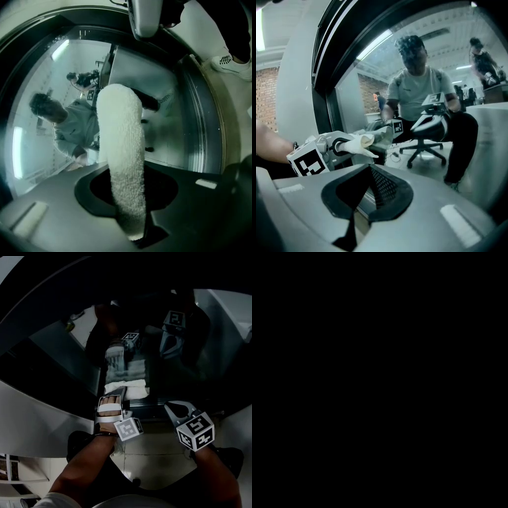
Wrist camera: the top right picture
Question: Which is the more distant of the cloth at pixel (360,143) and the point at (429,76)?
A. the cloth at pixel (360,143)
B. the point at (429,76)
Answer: B.

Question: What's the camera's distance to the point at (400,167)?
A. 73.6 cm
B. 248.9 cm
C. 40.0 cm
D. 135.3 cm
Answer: A.

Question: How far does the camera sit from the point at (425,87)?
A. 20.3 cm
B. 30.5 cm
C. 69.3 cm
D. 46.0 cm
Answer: D.

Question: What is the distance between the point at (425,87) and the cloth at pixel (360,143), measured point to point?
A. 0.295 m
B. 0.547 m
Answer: B.

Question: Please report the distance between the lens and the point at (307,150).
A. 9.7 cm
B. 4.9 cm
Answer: A.

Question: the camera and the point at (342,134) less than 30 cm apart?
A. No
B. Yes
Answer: B.

